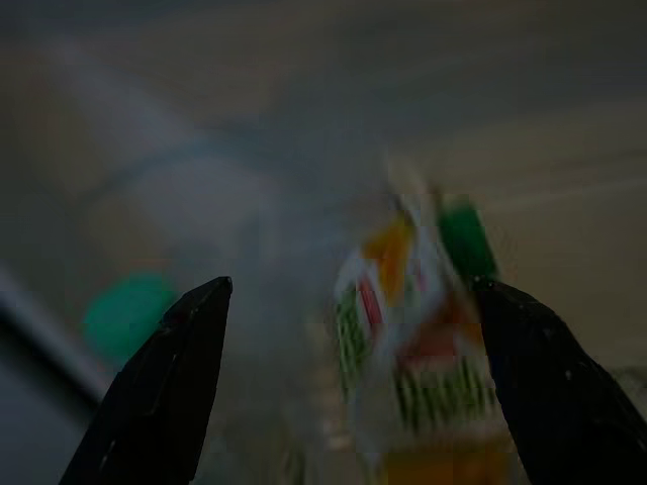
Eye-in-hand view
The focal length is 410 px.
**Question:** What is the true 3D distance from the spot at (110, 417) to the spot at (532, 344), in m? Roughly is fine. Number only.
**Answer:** 0.08

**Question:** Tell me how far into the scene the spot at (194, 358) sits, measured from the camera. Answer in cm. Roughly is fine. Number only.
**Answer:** 8

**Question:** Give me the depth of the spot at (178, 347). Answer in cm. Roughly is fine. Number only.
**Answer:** 8

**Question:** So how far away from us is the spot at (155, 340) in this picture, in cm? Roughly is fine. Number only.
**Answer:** 8

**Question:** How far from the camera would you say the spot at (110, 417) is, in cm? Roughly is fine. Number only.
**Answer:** 7

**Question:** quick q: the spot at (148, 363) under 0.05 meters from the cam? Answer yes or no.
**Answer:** no

